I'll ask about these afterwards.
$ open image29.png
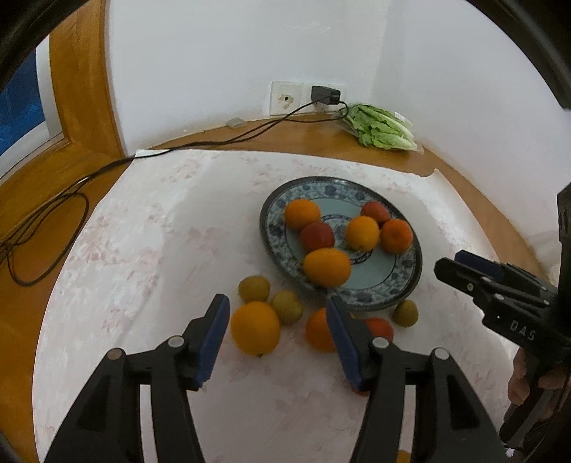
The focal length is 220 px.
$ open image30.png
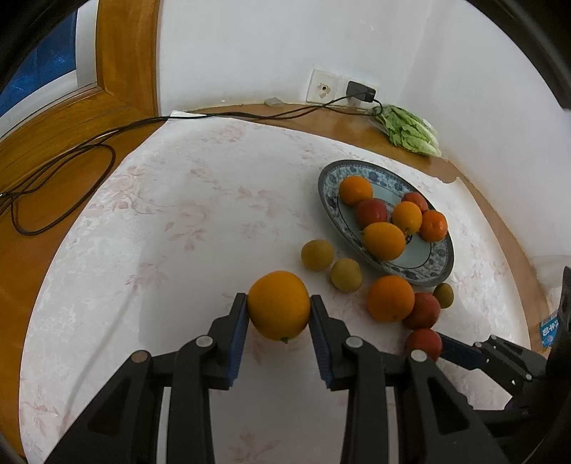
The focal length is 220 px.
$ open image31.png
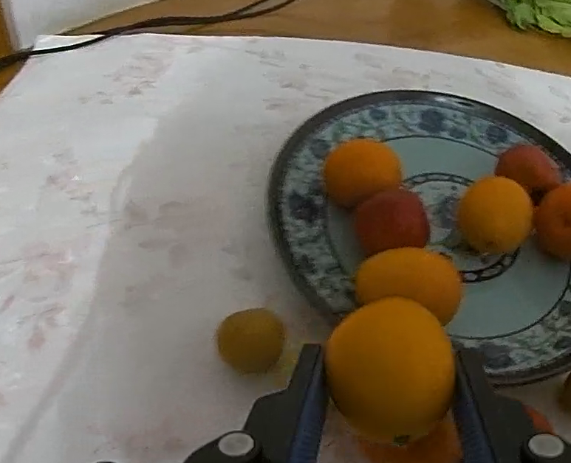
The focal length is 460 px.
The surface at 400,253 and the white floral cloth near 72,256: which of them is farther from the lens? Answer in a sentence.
Given the surface at 400,253 and the white floral cloth near 72,256, the farther one from the lens is the white floral cloth near 72,256.
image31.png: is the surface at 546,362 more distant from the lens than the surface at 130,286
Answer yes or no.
No.
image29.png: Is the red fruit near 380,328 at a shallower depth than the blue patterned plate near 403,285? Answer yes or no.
Yes.
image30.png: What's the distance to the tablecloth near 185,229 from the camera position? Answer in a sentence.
Along the camera's viewing axis, the tablecloth near 185,229 is 16.4 cm out.
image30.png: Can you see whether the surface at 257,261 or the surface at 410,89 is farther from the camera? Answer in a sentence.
Of the surface at 257,261 and the surface at 410,89, the one with the larger depth is the surface at 410,89.
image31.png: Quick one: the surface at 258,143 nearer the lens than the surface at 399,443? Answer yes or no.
No.
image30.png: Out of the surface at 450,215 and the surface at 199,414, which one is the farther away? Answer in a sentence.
Of the surface at 450,215 and the surface at 199,414, the one farther from the camera is the surface at 450,215.
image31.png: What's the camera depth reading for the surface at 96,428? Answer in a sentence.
In camera coordinates, the surface at 96,428 has a depth of 14.7 cm.
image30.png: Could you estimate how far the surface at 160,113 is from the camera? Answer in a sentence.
The range from the camera to the surface at 160,113 is 29.4 cm.
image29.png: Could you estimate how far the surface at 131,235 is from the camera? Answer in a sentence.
The surface at 131,235 appears at a camera distance of 19.7 cm.
